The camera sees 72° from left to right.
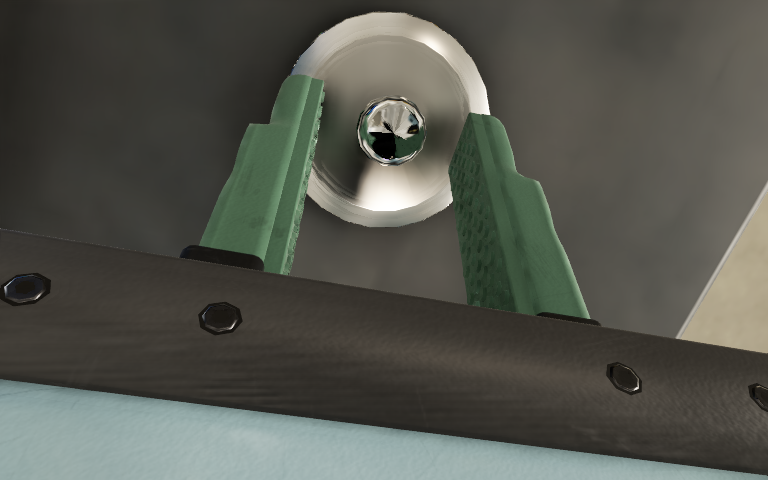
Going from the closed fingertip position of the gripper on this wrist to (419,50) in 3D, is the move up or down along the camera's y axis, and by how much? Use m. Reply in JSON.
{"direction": "up", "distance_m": 0.025}

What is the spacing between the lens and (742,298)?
1.20 m

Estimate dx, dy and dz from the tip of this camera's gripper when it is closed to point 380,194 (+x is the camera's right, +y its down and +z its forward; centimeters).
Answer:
(-0.3, 1.7, 2.1)

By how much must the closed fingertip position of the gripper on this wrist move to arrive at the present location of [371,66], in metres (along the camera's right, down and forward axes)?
(-0.005, -0.020, 0.010)

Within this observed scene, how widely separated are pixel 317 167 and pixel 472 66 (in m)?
0.06

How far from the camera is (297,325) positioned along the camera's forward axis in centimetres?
6.2

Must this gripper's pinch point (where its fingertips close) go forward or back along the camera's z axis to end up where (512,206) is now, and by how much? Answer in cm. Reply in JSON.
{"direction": "back", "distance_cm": 3.6}

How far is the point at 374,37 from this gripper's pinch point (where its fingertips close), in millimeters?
30

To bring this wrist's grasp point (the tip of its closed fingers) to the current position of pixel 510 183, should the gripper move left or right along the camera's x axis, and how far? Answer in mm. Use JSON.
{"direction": "right", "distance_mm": 27}

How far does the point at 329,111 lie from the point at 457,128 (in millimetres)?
41

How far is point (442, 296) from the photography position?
0.628 feet

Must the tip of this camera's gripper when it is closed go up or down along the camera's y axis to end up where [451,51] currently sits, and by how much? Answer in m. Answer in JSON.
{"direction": "up", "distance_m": 0.026}

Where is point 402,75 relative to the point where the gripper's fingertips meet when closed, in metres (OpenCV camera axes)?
(0.004, -0.018, 0.011)

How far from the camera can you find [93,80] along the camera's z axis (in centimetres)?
16.0

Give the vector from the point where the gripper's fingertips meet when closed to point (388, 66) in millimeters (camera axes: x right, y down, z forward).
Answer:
(0, -20, 10)

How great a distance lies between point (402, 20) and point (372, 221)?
63mm

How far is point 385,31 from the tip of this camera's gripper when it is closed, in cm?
3.1

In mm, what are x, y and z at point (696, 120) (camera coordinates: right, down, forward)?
(107, -41, 181)

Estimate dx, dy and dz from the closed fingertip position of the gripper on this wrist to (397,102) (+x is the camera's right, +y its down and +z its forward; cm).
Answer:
(0.2, -0.6, -0.4)

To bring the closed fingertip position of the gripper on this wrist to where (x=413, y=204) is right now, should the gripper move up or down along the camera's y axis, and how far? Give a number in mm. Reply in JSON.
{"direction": "down", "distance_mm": 20}
